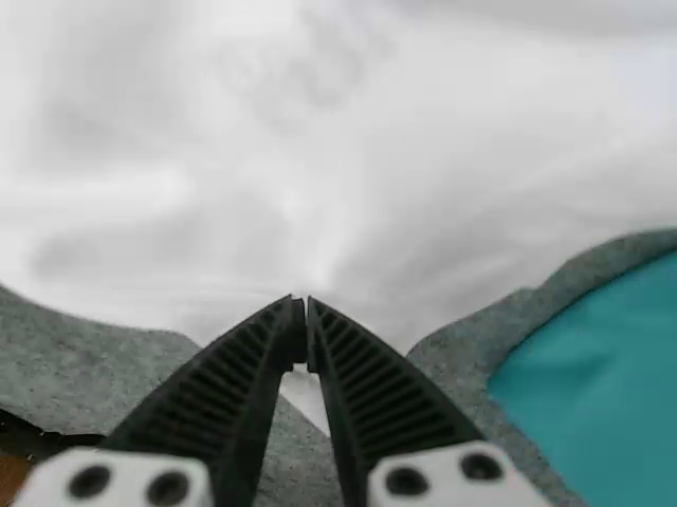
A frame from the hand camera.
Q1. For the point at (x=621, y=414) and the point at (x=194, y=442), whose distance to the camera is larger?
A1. The point at (x=621, y=414)

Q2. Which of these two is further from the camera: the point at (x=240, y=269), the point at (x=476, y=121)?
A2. The point at (x=240, y=269)

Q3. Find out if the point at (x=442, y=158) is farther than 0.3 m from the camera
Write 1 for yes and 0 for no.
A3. 0

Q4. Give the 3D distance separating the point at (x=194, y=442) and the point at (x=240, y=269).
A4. 0.09 m

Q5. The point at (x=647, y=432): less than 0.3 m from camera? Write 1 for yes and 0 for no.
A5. 1

